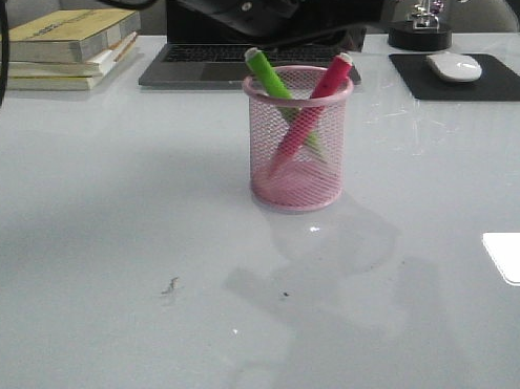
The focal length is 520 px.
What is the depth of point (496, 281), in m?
0.348
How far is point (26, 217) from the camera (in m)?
0.424
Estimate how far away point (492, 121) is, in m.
0.604
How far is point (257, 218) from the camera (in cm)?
42.2
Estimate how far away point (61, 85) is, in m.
0.694
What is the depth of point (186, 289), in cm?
34.4
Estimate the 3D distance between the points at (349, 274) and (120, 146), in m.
0.298
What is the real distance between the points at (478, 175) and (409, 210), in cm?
9.8
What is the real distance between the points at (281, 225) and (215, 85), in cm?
32.7
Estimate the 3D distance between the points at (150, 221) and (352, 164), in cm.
20.3
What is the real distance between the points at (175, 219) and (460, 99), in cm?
41.0
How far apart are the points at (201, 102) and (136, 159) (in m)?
0.167
